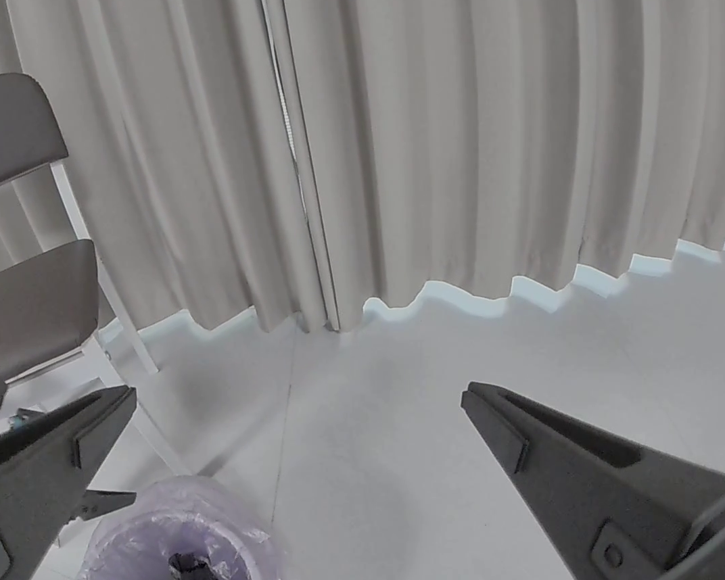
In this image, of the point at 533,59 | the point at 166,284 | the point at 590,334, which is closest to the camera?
the point at 533,59

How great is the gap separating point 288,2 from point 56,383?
2.306ft

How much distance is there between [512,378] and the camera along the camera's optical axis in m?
0.77

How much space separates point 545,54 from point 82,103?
1069 millimetres

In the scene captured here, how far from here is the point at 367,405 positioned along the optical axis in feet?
2.49

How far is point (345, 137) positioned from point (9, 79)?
0.69 meters

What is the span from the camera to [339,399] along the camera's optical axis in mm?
778

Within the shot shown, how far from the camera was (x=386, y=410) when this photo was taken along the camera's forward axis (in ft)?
2.45

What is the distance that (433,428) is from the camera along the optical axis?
70.5 centimetres

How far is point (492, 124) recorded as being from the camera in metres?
0.66

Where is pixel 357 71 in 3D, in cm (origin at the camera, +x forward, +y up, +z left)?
(61.6, 43.2, -0.4)

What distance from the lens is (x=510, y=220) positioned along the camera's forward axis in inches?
30.67

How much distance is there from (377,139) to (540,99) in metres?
0.37

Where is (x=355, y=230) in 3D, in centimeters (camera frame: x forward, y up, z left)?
(79.0, 13.4, 1.4)

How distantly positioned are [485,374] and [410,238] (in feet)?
1.16

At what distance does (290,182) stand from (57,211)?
70.1cm

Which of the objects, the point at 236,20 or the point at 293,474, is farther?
the point at 293,474

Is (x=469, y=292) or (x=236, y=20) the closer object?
(x=236, y=20)

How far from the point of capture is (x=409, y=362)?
84.4 cm

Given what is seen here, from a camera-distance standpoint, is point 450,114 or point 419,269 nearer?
point 450,114

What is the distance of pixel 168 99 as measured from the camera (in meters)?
0.61

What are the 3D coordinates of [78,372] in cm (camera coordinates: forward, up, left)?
(37.1, -12.8, 36.3)

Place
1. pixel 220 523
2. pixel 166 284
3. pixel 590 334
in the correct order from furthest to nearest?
1. pixel 166 284
2. pixel 590 334
3. pixel 220 523
